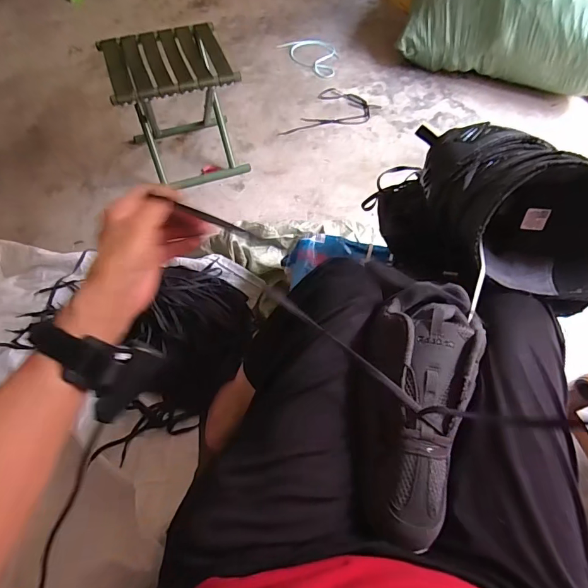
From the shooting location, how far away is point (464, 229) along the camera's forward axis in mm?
442

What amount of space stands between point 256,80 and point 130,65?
0.590 metres

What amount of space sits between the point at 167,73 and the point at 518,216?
0.876m

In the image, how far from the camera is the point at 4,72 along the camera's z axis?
139.8 centimetres

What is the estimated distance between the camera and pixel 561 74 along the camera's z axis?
1288 millimetres

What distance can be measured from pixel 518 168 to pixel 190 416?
0.685m

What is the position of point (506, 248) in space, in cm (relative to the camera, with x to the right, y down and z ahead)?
(25.9, -5.6, 47.5)

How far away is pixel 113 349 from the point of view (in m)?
0.310

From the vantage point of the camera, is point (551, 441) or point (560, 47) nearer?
point (551, 441)

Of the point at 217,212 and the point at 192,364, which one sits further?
the point at 217,212

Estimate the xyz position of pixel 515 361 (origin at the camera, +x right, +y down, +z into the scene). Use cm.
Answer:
(22.4, 6.8, 39.5)

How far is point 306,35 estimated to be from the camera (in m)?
1.574

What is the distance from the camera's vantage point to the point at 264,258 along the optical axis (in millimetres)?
938

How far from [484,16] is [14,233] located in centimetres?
159.4

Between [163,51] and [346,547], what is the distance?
113.0 cm

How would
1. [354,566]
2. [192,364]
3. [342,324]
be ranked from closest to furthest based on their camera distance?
1. [354,566]
2. [342,324]
3. [192,364]

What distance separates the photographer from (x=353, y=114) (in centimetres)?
135.3

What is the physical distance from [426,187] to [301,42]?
1.325 m

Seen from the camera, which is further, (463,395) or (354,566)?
(463,395)

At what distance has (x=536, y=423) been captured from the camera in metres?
0.366

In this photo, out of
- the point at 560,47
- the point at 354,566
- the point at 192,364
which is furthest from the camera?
the point at 560,47

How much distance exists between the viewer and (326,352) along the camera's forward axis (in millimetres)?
406

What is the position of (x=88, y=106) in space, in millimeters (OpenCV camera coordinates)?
(-758, -693, 1442)
